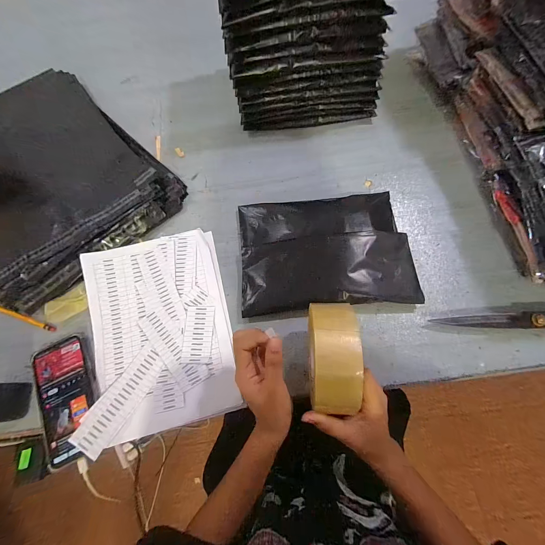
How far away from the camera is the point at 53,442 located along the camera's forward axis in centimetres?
37.6

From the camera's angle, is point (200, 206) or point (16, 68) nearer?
point (200, 206)

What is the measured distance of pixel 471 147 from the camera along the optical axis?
50.7 cm

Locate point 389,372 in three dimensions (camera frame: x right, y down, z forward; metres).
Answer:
(0.169, 0.144, 0.381)

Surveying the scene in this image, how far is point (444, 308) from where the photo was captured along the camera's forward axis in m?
0.409

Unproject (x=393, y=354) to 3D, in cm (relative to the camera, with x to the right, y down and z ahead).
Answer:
(18.0, 12.1, 39.2)

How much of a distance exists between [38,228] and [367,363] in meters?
0.625

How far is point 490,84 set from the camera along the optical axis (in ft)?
1.475

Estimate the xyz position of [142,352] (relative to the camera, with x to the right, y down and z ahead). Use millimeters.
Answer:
(-202, 125, 412)

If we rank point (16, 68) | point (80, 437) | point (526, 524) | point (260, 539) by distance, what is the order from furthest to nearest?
point (16, 68), point (526, 524), point (80, 437), point (260, 539)

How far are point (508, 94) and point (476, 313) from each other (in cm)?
35.1

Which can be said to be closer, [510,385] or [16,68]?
[510,385]

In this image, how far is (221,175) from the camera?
1.749ft

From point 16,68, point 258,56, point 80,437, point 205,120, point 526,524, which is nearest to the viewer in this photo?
point 80,437

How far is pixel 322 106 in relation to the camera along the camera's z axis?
52.4 centimetres

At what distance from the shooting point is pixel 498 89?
43.5 cm

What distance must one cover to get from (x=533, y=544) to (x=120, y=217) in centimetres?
149.8

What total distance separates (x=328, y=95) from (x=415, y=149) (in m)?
0.203

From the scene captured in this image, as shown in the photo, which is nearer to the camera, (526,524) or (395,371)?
(395,371)

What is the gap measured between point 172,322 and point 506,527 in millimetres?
1239

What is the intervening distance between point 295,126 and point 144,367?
1.762 feet

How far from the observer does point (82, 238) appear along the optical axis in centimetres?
45.0

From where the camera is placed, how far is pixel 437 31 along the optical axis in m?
0.546
